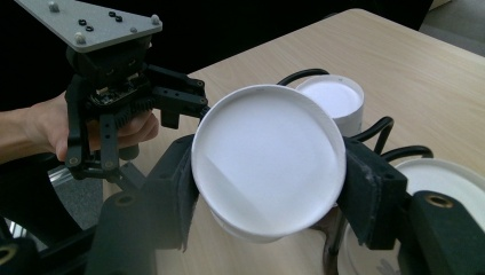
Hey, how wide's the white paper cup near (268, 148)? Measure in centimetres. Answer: 5.0 cm.
